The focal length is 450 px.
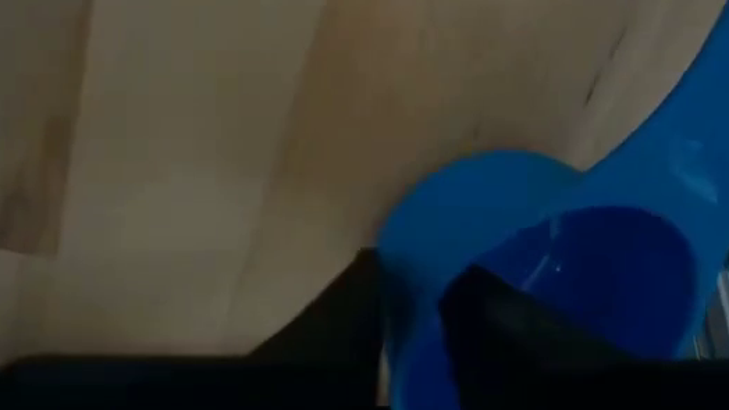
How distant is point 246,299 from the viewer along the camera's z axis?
0.476 ft

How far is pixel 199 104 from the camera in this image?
11.5 cm

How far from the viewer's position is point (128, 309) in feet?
0.449

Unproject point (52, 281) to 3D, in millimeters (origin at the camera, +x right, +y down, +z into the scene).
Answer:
(-87, 21, 127)

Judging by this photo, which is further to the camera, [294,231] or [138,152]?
[294,231]

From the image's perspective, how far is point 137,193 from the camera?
12.2 cm

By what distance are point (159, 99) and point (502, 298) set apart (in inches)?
3.67

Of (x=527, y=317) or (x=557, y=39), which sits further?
(x=557, y=39)

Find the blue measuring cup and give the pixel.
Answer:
[554,273]

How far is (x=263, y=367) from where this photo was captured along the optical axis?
0.035 meters

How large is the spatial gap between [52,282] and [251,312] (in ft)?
0.184

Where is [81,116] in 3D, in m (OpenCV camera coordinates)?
(-0.069, -0.022, 0.110)

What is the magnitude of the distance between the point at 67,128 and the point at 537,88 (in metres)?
0.130

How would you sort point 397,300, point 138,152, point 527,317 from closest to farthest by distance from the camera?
point 527,317
point 397,300
point 138,152

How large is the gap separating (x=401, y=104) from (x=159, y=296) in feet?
0.303

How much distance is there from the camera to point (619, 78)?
0.140 metres

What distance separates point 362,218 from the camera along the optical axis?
142 mm

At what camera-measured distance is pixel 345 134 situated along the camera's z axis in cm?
12.8
